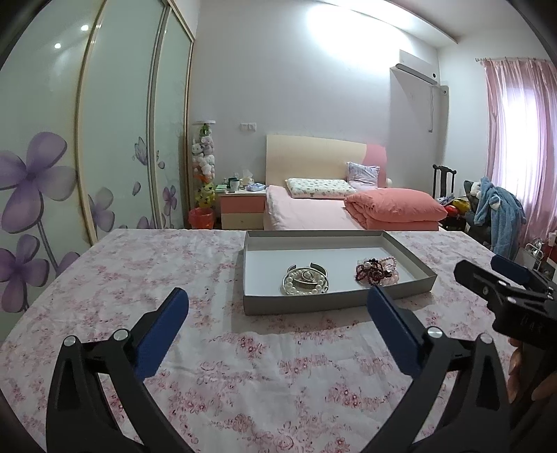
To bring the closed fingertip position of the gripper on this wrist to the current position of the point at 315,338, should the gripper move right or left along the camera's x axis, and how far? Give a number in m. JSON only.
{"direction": "right", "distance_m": 0.046}

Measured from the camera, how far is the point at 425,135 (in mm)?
2356

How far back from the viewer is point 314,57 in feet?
6.22

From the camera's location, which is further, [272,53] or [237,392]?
[272,53]

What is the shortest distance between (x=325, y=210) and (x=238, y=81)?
168.8 centimetres

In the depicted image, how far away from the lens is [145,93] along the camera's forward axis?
3.529ft

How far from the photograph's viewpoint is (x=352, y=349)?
0.21 meters

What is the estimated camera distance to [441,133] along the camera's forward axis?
232.8 cm

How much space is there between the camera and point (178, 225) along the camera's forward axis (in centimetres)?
202.6

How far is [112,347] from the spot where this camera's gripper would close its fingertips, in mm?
100

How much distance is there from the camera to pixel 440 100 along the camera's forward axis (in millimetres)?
2159

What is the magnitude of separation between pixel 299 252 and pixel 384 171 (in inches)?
96.45

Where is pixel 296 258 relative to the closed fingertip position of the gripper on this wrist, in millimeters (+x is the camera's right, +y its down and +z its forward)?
(37, 27, 282)

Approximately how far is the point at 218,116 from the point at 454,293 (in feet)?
7.91

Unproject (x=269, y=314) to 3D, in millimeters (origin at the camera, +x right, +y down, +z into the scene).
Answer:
(-11, 117, 270)

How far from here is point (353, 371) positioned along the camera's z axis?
7.29 inches

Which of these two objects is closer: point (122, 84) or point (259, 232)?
point (259, 232)

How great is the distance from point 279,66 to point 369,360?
2.60 meters

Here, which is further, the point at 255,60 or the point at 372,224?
the point at 255,60

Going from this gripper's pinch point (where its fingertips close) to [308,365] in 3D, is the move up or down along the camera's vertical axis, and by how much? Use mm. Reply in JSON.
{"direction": "down", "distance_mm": 116}

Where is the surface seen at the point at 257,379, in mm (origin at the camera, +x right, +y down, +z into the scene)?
(-20, 156, 178)

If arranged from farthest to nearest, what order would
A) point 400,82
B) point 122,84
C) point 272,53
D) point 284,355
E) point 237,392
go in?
point 400,82 → point 272,53 → point 122,84 → point 284,355 → point 237,392

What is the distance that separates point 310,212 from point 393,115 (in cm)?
193.7

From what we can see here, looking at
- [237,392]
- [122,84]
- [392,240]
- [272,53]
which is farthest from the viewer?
[272,53]

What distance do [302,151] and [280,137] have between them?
280mm

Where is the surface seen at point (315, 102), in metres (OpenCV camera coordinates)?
(0.421, -1.401, 2.111)

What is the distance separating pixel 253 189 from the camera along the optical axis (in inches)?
83.65
